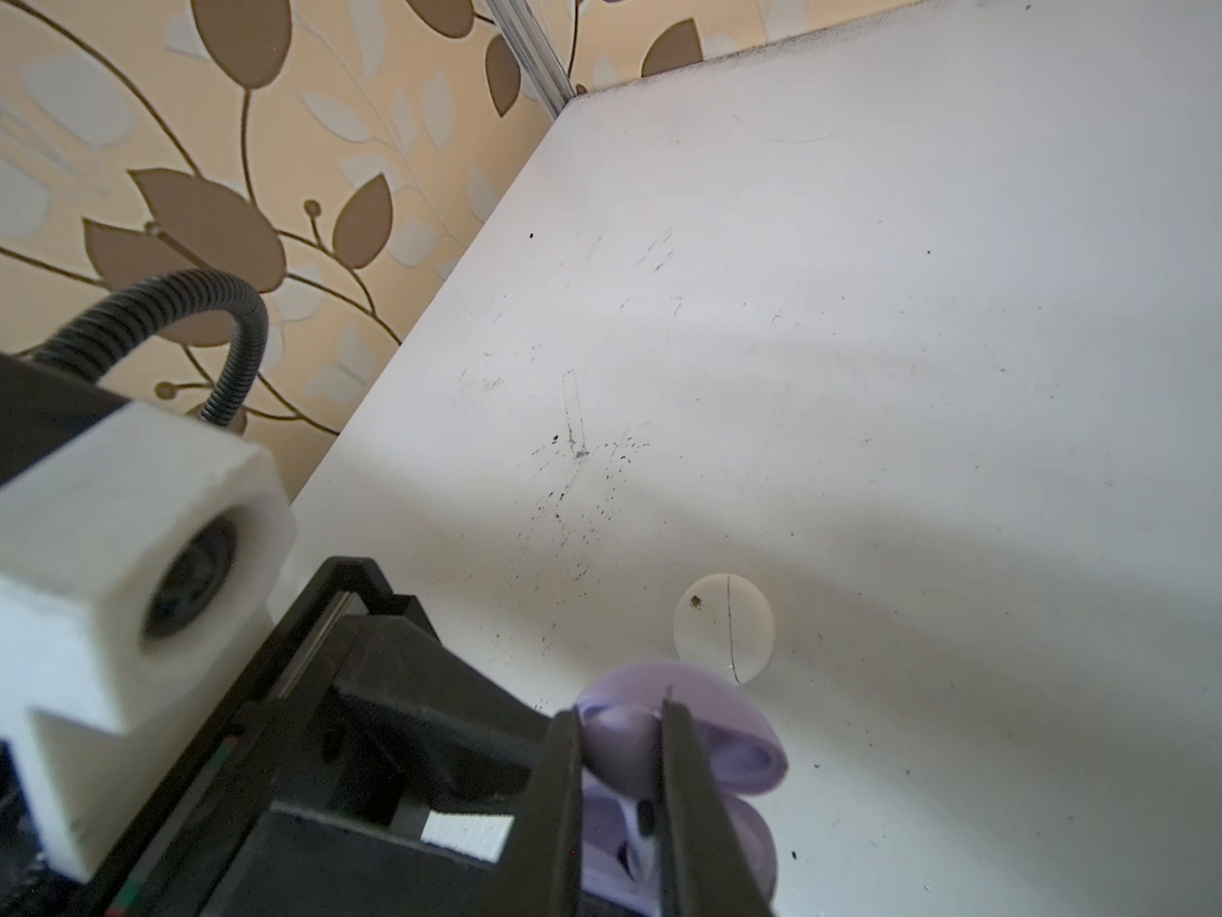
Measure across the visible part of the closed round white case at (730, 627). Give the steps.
Physical span ≈ 4.9 cm
Edge pixels: (678, 601), (773, 650)
Apparent span = √((773 − 678)² + (650 − 601)²) = 107 px
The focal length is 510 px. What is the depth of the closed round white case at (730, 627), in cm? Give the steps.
Distance from the camera = focal length × physical span ÷ apparent span = 510 × 4.9 ÷ 107 = 23.4 cm
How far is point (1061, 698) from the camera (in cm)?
18.9
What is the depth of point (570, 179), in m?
0.59
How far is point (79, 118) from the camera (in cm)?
43.3
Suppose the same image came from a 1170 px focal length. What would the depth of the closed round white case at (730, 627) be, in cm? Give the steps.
Distance from the camera = focal length × physical span ÷ apparent span = 1170 × 4.9 ÷ 107 = 53.6 cm
